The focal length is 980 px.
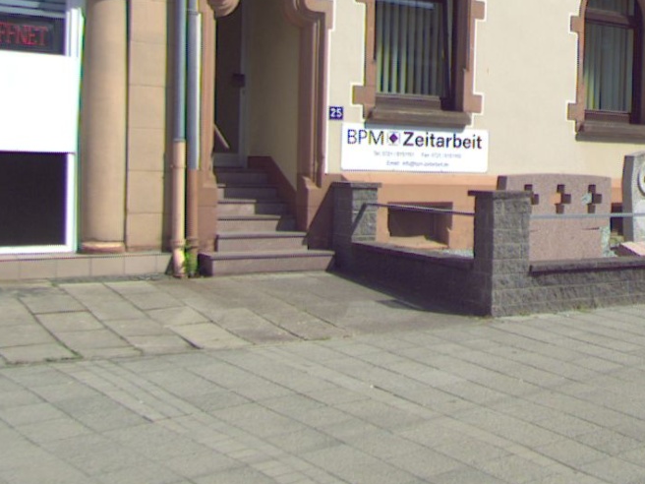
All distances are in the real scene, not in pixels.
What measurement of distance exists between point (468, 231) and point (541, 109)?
138 inches

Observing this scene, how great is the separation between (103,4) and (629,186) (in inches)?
238

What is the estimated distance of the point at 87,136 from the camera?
31.8ft

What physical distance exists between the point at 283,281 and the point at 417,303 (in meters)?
1.81

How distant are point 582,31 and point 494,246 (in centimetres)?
505

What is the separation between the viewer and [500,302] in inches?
325

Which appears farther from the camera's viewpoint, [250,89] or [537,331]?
[250,89]

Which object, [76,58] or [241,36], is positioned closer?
[76,58]

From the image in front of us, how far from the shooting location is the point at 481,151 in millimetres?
11695

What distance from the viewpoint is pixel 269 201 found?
10509mm

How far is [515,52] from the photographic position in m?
11.8

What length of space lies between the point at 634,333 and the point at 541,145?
485 cm

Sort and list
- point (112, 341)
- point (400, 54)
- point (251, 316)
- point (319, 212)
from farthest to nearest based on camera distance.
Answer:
point (400, 54)
point (319, 212)
point (251, 316)
point (112, 341)

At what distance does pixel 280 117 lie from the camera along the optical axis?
1054 cm

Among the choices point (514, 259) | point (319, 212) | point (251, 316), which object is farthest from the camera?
point (319, 212)

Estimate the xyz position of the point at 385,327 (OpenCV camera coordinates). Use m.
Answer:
(0.52, 0.64, 7.72)

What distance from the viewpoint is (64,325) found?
7746 mm

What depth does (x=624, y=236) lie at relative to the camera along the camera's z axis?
11129mm

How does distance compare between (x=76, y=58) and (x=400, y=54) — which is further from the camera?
(x=400, y=54)

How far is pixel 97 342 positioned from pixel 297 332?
1.38 metres

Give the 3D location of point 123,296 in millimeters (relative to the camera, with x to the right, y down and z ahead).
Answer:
(-1628, 431, 8734)

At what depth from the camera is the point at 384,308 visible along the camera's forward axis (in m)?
8.58

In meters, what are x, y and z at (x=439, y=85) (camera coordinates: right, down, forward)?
(1.38, -1.77, 11.36)
